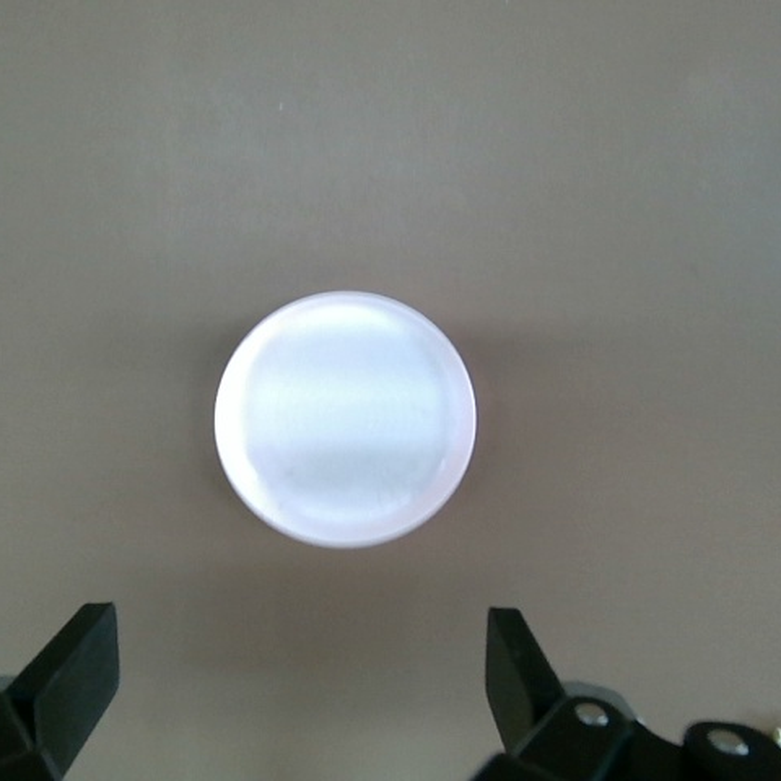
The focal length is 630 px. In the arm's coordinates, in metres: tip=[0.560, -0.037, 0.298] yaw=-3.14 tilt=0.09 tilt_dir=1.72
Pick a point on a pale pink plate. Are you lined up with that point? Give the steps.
Pale pink plate: pixel (345, 417)
Going straight down, the gripper lands at: (324, 392)
Error right in the picture ≈ 0.015 m
Error up in the picture ≈ -0.019 m
Picture right, in the arm's axes = (cos(yaw), sin(yaw)) = (cos(-3.14), sin(-3.14)) = (-1.000, -0.002)
Picture up, in the arm's axes = (-sin(yaw), cos(yaw)) = (0.002, -1.000)
Move = error right × picture right + error up × picture up = 0.015 × (-1.000, -0.002) + (-0.019) × (0.002, -1.000) = (-0.015, 0.019) m
Goal = tip + move = (0.560, -0.037) + (-0.015, 0.019) = (0.545, -0.018) m
Length of the move = √((-0.015)² + 0.019²) = 0.024 m
Lined up (within 0.02 m)? 0.024 ≥ 0.02, so no
